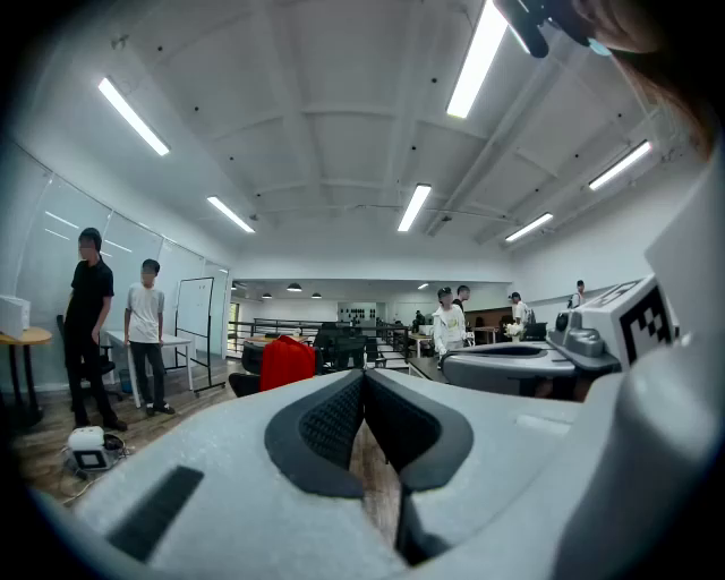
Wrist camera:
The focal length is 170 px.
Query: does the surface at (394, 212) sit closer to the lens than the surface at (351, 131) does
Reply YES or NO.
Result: NO
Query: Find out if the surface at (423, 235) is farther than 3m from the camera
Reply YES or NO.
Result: YES
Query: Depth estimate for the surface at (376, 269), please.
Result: I'd estimate 4.44m.
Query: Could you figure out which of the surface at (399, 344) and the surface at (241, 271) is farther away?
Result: The farther one is the surface at (399, 344).
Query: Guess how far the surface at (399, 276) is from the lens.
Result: About 4.42m from the camera.
